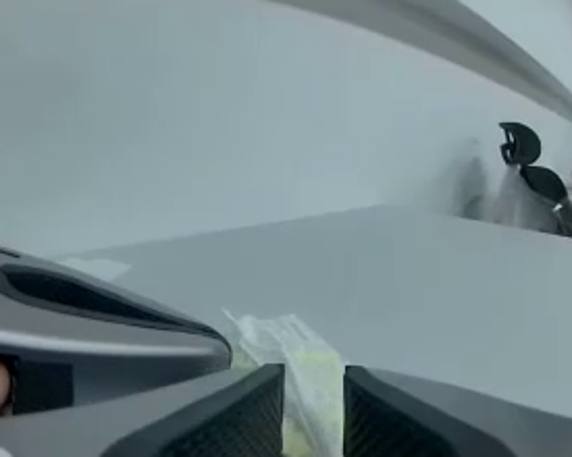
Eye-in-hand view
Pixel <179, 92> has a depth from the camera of 0.65 metres.
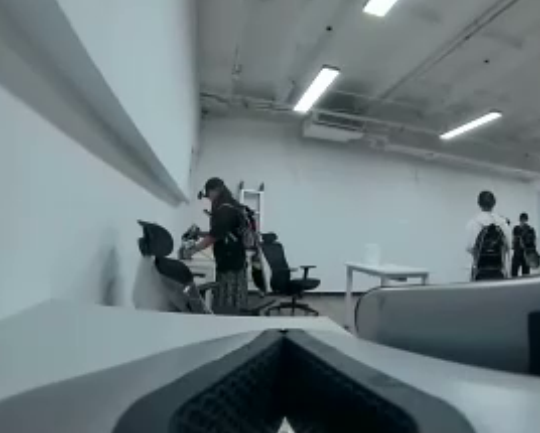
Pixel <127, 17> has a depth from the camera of 0.92 metres.
